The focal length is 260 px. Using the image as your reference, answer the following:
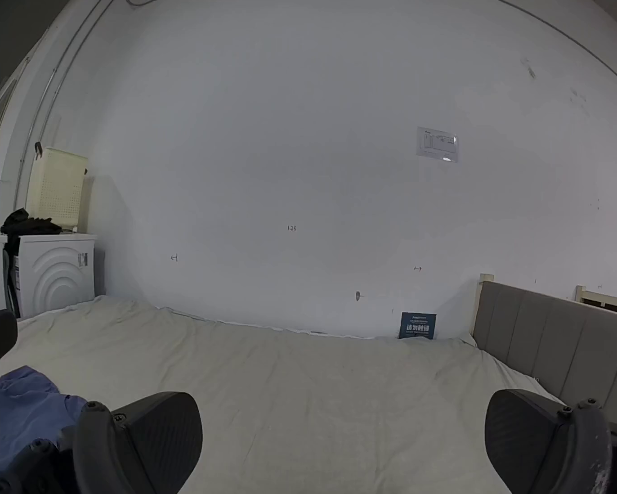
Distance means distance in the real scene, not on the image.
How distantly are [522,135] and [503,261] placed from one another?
78.0 centimetres

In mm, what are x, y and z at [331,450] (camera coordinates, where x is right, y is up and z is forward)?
(29, -380, 377)

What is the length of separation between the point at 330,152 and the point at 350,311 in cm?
76.1

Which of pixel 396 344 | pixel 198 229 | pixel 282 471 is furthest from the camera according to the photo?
pixel 198 229

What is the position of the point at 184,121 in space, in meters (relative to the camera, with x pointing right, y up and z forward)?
(-0.731, 0.722, 1.274)

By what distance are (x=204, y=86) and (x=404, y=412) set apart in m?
1.768

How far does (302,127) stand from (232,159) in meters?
0.382

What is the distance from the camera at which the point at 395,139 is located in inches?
44.61

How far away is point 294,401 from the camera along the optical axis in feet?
1.779

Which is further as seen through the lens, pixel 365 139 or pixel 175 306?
pixel 175 306

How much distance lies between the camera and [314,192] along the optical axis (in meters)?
1.178

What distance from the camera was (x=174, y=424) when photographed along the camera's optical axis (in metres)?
0.066

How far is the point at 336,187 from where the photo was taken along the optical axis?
1166mm

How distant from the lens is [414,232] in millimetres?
1120

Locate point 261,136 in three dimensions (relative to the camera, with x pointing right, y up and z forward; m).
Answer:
(-0.248, 0.558, 1.213)

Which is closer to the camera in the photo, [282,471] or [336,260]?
[282,471]

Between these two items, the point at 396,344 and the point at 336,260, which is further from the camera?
the point at 336,260

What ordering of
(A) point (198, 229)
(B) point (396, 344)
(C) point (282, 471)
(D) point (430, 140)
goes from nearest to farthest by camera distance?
1. (C) point (282, 471)
2. (B) point (396, 344)
3. (D) point (430, 140)
4. (A) point (198, 229)

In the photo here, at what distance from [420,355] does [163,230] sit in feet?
4.572

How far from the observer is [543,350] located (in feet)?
1.584

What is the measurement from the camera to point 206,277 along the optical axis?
124.1cm

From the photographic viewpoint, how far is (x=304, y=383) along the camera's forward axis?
0.631 m

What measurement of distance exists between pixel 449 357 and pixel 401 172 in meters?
0.851
